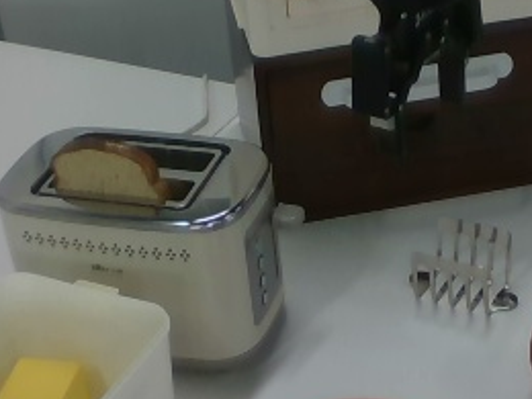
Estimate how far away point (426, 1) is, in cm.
89.3
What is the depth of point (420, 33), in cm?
92.2
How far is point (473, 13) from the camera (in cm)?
98.4
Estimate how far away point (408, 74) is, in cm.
92.2
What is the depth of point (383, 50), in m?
0.890
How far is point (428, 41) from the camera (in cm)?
92.4
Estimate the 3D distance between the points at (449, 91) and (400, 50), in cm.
11.2
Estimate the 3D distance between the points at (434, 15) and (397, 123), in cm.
8.6
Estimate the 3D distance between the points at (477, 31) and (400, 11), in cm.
11.9
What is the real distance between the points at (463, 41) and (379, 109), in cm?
11.8
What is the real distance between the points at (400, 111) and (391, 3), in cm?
8.3
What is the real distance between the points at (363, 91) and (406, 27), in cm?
5.6
